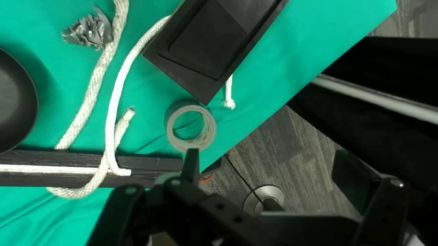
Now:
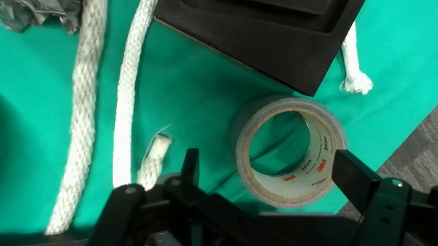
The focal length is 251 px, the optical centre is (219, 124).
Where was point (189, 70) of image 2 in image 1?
[151, 81]
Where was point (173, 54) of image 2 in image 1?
[145, 72]
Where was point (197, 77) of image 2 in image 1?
[155, 85]
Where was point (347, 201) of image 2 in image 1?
[217, 159]
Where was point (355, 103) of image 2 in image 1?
[226, 112]
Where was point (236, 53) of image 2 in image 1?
[175, 81]
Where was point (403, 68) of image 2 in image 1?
[250, 100]
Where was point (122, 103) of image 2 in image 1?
[116, 90]
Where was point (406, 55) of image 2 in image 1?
[252, 95]
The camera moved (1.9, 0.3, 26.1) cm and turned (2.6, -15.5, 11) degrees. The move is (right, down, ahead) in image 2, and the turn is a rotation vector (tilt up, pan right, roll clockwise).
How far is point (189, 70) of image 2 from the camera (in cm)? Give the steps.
In image 1: (151, 81)
Lens distortion: small
With the camera's turn undone = (151, 81) rotated by (-2.6, 15.5, -11) degrees = (215, 101)
Parallax in y = 101 - 70 = 31 px
Pixels from centre = 101 - 124 = -23 px
Depth = (focal length · move down - pixels from centre · move ahead) / parallax = (251 · 0.3 - (-23) · 26.1) / 31 = (75.3 - (-600.3)) / 31 = 675.6 / 31 = 21.8 cm
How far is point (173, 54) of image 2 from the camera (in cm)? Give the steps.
In image 1: (145, 72)
Lens distortion: small
With the camera's turn undone = (145, 72) rotated by (-2.6, 15.5, -11) degrees = (208, 94)
Parallax in y = 94 - 54 = 40 px
Pixels from centre = 94 - 124 = -30 px
Depth = (focal length · move down - pixels from centre · move ahead) / parallax = (251 · 0.3 - (-30) · 26.1) / 40 = (75.3 - (-783)) / 40 = 858.3 / 40 = 21.5 cm
